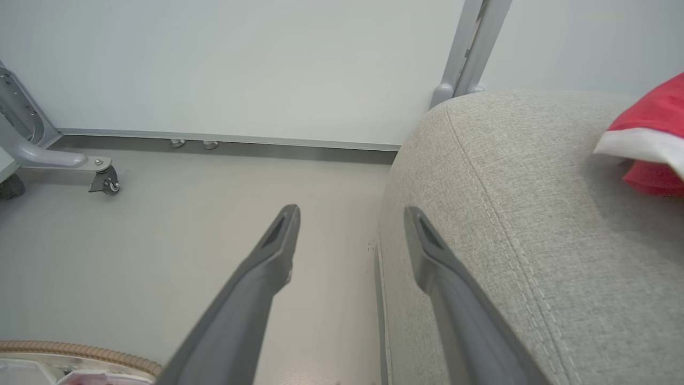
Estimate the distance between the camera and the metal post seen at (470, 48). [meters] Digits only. 0.496
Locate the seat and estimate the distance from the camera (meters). (534, 213), 0.166 m
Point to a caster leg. (101, 179)
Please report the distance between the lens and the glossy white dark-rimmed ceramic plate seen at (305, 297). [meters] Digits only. Not visible
